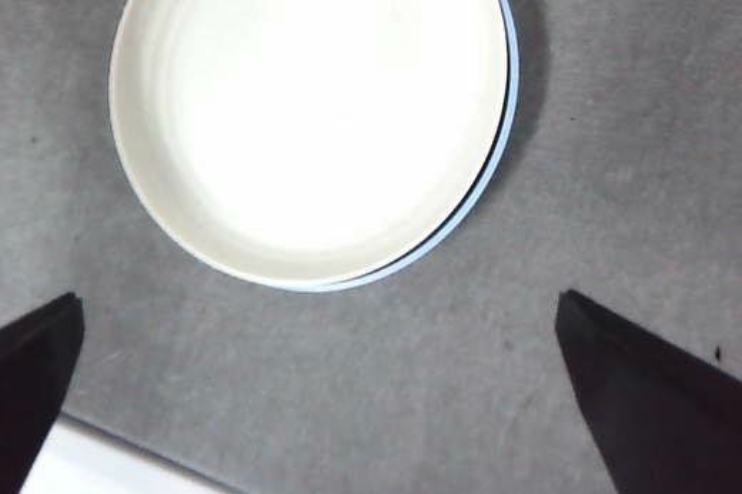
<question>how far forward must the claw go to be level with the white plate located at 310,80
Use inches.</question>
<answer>9.0 in.</answer>
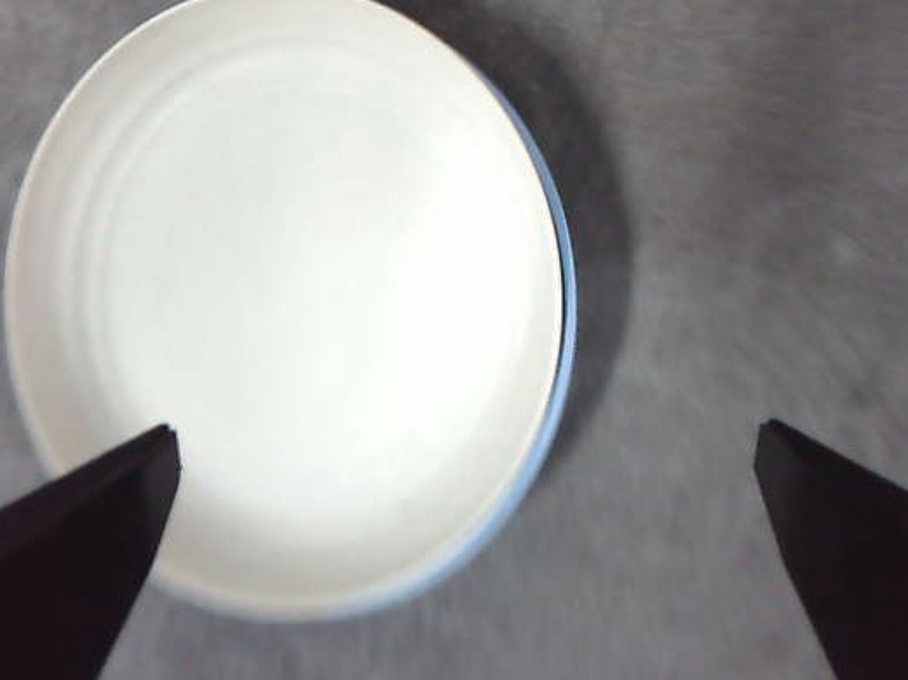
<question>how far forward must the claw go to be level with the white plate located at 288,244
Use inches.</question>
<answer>6.0 in.</answer>
